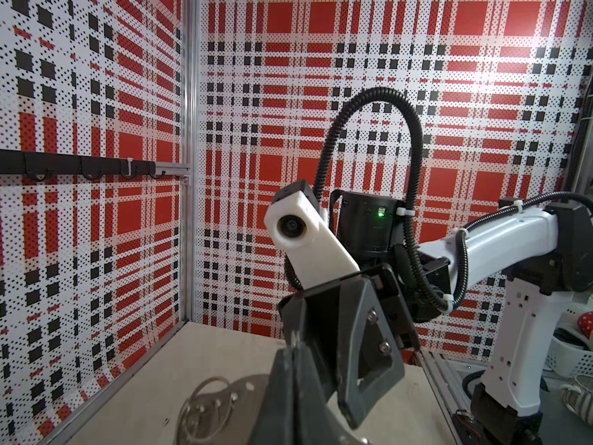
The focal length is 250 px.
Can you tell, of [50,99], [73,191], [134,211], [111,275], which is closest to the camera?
[50,99]

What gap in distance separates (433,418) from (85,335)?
764 mm

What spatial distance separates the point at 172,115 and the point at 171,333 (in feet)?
1.938

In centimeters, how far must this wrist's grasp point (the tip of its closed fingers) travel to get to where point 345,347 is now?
5.2

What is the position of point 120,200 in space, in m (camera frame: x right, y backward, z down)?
(-0.394, -0.552, -0.046)

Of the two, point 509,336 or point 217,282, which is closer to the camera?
point 509,336

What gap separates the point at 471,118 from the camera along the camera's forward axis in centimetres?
64.6

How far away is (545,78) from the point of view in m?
0.611

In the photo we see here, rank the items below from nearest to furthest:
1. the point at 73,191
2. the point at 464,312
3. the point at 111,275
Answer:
1. the point at 73,191
2. the point at 111,275
3. the point at 464,312

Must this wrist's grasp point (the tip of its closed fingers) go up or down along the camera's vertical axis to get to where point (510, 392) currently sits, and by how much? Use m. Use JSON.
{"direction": "down", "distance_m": 0.193}

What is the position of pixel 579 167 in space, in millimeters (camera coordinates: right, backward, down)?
(683, -609, -125)

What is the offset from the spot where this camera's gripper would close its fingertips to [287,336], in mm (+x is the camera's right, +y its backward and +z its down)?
(-4, -79, 24)

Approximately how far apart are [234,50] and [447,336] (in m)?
0.990

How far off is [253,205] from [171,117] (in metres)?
0.317

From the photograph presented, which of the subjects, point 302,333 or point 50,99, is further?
point 50,99

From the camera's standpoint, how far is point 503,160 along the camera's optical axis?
2.141ft

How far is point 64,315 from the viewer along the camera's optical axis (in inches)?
18.67

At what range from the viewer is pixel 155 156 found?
0.633 metres

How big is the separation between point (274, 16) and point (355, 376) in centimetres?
80.8

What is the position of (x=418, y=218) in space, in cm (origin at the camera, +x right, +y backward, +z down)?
(34.2, -70.6, -1.1)

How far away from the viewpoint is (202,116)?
2.443 ft

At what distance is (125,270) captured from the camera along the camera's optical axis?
600mm

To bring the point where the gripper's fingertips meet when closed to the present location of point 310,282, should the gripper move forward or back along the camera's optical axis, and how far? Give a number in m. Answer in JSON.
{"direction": "forward", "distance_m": 0.118}

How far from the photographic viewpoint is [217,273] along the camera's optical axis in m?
0.825

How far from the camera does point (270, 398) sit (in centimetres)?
6.8

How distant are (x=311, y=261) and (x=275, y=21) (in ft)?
2.352

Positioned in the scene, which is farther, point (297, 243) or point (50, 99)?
point (50, 99)
